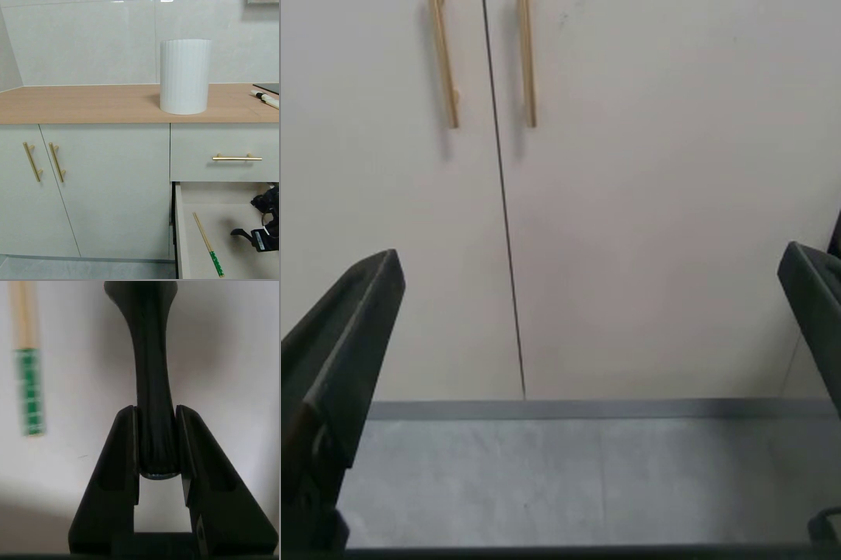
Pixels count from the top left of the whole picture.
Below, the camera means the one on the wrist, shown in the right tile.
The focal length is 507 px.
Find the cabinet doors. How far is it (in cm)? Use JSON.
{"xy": [666, 185], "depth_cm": 61.3}
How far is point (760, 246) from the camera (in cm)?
66.6
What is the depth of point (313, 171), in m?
0.596
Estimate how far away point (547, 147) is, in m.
0.582
